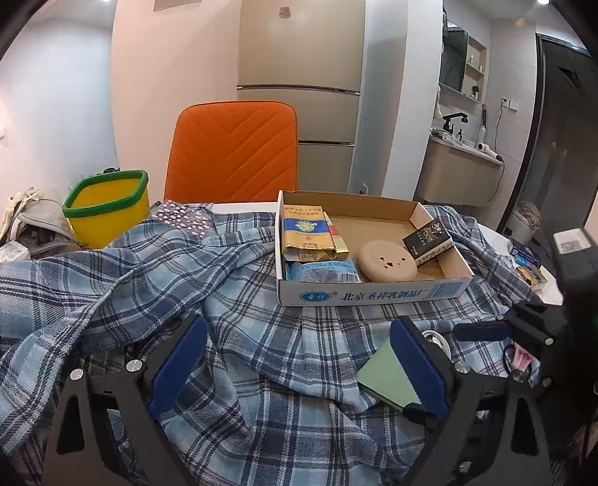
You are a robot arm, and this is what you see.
[request] Depth reading at the shallow cardboard box at (374, 294)?
[reply] 22.7 cm
[request] Depth reading at the pouch at (386, 374)?
[reply] 16.5 cm
[request] Depth reading at the blue plaid shirt at (259, 294)?
[reply] 24.6 cm
[request] Depth reading at the orange chair at (232, 148)?
[reply] 55.1 cm
[request] Depth reading at the point at (428, 134)?
[reply] 105.9 cm
[request] Depth reading at the point at (269, 362)?
[reply] 16.8 cm
